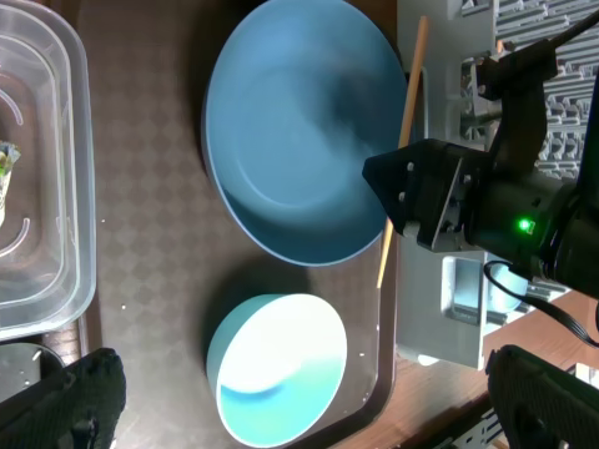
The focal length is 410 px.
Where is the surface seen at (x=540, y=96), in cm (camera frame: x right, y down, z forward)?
(14.1, -7.5, 23.3)

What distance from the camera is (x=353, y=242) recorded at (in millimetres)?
343

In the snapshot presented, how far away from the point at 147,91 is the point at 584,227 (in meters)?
0.270

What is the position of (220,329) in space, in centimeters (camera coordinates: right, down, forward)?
(-6.0, 8.1, 31.0)

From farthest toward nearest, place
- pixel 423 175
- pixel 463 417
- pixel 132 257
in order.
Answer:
pixel 463 417, pixel 132 257, pixel 423 175

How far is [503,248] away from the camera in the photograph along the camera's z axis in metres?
0.235

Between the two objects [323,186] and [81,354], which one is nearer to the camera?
[81,354]

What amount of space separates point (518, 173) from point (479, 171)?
2.1 cm

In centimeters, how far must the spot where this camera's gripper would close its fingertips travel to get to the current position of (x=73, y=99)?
14.7

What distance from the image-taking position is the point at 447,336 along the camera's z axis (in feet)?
1.327

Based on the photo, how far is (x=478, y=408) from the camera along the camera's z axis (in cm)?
58.8

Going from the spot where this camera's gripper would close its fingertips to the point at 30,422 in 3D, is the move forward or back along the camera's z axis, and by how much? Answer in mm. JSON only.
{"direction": "back", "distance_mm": 30}

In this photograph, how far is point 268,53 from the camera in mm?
311

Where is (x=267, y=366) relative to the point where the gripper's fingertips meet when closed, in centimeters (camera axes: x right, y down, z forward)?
(-2.7, 8.8, 25.3)

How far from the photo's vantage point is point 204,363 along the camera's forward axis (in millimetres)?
317

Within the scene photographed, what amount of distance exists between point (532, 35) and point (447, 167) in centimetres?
44.1

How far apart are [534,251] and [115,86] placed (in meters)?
0.270

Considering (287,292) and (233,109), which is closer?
(233,109)

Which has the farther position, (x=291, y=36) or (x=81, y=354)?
(x=291, y=36)

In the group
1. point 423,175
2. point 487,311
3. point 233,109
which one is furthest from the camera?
point 487,311

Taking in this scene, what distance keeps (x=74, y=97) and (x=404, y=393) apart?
0.458m

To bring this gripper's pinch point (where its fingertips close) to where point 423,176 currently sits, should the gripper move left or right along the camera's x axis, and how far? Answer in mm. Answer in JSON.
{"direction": "right", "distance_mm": 78}

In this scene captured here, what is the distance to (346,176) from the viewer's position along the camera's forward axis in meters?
0.371

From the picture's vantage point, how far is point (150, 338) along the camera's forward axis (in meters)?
0.290

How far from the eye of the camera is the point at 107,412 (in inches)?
3.51

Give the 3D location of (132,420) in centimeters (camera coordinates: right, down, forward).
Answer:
(-11.9, 14.0, 28.8)

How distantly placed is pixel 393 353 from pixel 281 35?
0.335m
